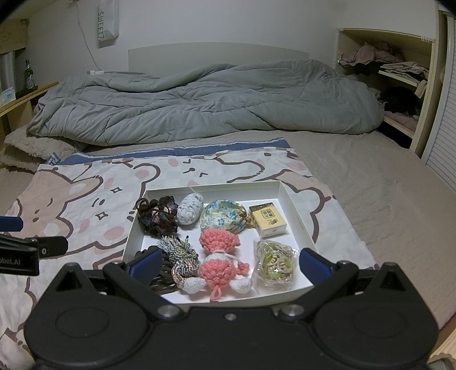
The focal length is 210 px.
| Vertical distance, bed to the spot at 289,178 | 1.5 centimeters |
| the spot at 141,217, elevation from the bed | 3.9 centimeters |
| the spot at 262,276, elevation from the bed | 3.5 centimeters |
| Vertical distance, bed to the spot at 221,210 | 3.5 centimeters |
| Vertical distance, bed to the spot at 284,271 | 4.6 centimeters |
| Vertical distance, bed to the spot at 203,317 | 26.6 centimeters |
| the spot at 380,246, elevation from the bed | 0.0 centimeters |
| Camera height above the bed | 32.5 centimeters |
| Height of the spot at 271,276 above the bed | 4.0 centimeters |
